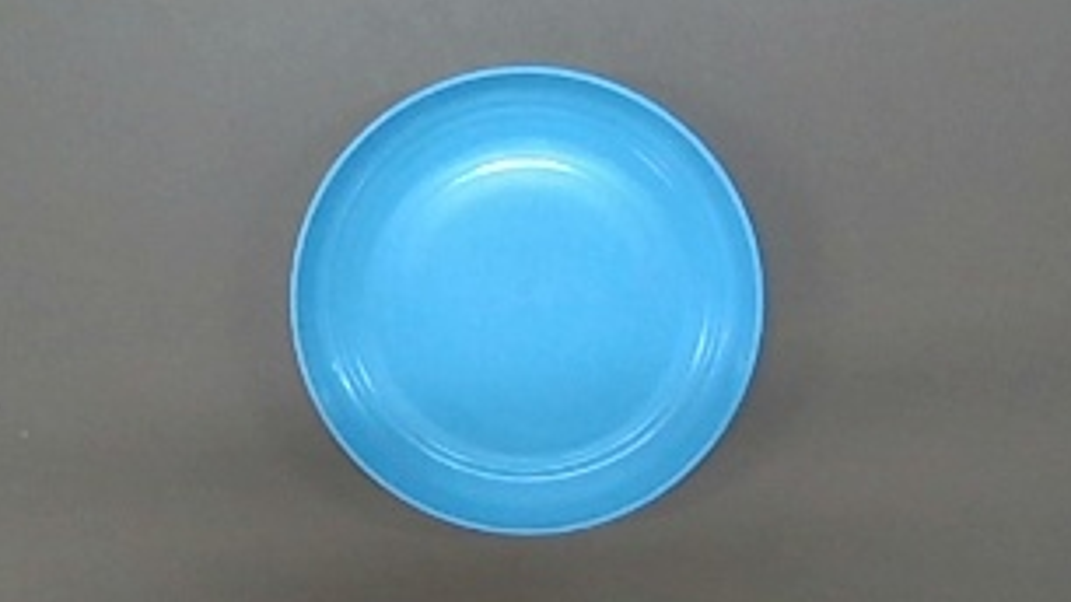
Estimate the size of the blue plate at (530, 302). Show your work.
True size ≈ 19.9 cm
Edge pixels: (362, 467), (696, 133)
Apparent size = √((696 − 362)² + (467 − 133)²) = 472 px
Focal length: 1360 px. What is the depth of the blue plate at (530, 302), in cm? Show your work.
Distance = focal length × true size / apparent size = 1360 × 19.9 / 472 = 57.3 cm
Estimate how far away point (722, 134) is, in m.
0.58
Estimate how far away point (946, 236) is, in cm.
58.5
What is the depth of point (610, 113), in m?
0.57
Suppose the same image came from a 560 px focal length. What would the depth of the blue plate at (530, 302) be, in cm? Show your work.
Distance = focal length × true size / apparent size = 560 × 19.9 / 472 = 23.6 cm
